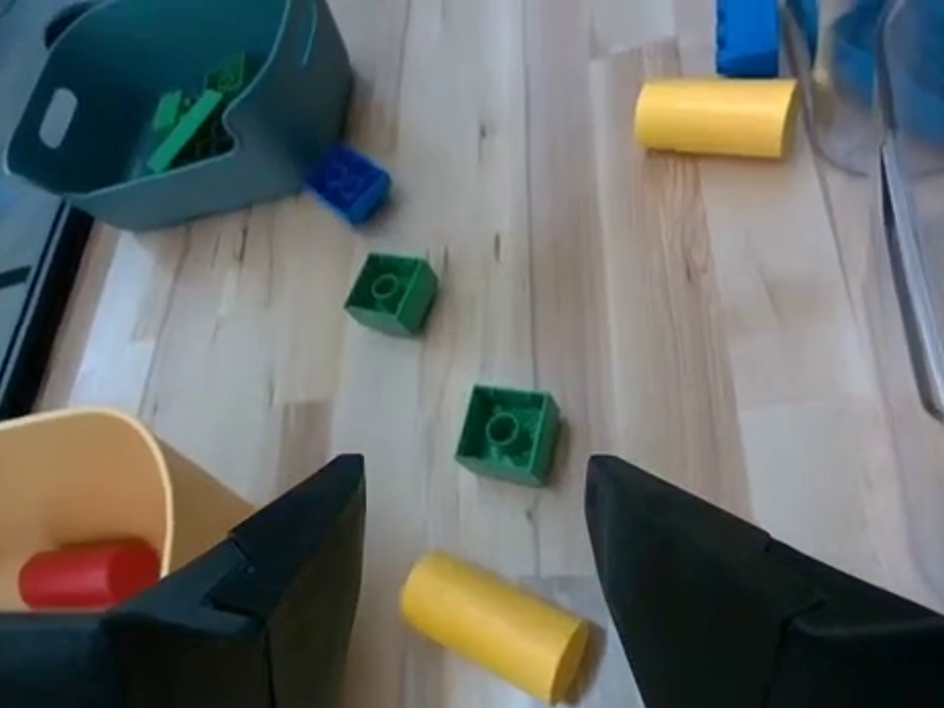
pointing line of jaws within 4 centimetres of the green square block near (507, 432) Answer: No.
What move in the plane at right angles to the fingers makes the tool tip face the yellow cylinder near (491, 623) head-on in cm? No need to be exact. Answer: Right by 1 centimetre, down by 10 centimetres.
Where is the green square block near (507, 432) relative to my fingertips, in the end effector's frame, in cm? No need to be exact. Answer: It's 2 centimetres right, 6 centimetres down and 14 centimetres forward.
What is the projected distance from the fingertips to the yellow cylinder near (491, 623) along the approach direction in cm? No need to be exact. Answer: 8 centimetres.
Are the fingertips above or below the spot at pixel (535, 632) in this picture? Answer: The fingertips appear above the spot at pixel (535, 632) in the picture.
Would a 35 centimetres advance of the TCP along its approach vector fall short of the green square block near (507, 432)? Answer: No.
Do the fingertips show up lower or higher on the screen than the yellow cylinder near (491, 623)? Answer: In the picture, the fingertips appear higher than the yellow cylinder near (491, 623).
